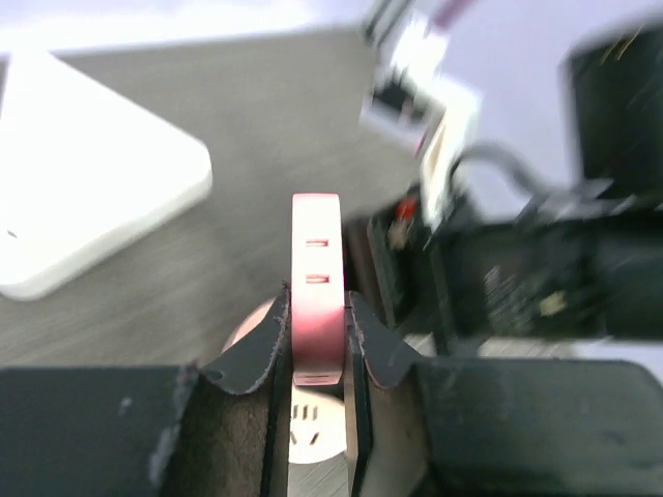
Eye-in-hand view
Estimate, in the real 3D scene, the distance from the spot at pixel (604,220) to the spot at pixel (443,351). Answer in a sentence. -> It comes to 3.2 inches.
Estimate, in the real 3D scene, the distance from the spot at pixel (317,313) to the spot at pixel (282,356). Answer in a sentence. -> It comes to 1.2 inches.
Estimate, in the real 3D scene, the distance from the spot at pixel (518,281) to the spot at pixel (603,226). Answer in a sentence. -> It comes to 1.4 inches.
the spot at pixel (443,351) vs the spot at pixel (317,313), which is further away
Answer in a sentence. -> It would be the spot at pixel (443,351).
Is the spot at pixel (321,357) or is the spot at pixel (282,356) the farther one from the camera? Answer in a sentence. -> The more distant is the spot at pixel (321,357).
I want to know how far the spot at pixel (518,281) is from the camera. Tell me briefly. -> 6.4 inches from the camera.
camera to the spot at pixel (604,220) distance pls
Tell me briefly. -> Around 6.0 inches.
